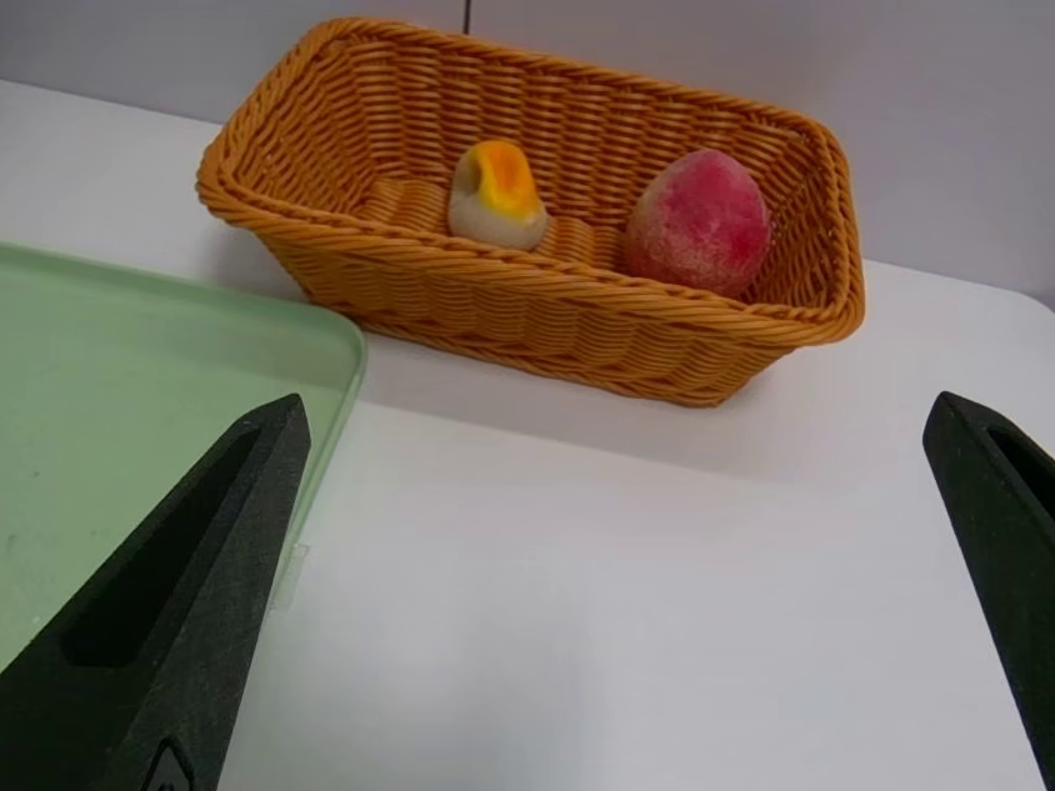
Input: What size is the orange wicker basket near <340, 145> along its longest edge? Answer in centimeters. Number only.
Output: 29.3
